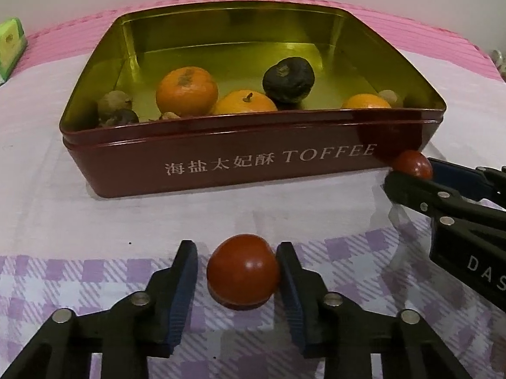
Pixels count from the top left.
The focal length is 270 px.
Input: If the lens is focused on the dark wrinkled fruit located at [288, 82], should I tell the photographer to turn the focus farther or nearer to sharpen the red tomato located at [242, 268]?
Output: nearer
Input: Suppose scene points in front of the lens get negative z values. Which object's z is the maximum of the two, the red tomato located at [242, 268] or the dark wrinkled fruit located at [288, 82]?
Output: the red tomato
